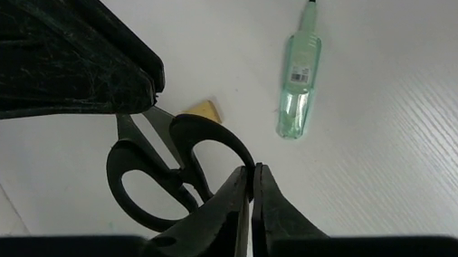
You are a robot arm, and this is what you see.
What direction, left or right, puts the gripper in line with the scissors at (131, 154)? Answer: Left!
